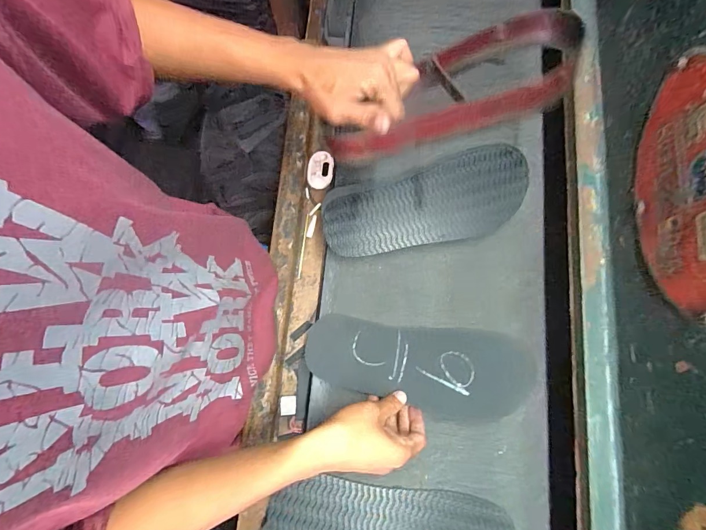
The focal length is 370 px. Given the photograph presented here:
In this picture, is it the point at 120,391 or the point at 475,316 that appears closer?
the point at 120,391

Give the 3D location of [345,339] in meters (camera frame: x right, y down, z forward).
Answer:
(-0.010, 0.099, 0.487)

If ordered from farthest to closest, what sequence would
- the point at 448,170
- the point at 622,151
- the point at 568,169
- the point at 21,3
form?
the point at 448,170 > the point at 568,169 > the point at 622,151 > the point at 21,3

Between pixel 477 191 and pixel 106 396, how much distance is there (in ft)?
1.538

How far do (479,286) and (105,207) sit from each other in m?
0.429

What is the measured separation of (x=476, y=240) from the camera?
1.647 feet

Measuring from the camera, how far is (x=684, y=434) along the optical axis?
0.295 meters

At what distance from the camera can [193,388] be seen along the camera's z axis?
0.361 m

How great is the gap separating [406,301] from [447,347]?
8.1 cm

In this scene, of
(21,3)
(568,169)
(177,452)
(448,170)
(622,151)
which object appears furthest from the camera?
(448,170)

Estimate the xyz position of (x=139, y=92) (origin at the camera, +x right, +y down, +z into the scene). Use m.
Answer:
(-0.218, -0.176, 0.376)

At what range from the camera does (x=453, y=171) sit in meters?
0.512

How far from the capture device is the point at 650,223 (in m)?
0.352

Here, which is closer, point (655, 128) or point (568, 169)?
point (655, 128)

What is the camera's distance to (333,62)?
1.200 feet

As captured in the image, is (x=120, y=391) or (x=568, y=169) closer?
(x=120, y=391)

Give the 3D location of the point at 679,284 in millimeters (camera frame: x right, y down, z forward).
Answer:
(277, 17, 311)

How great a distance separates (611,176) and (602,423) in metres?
0.266

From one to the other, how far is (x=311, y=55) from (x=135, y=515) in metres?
0.473

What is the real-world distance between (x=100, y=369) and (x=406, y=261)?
1.217 ft

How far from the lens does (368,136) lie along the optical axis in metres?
0.371

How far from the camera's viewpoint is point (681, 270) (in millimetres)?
310

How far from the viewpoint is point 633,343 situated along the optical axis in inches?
14.00
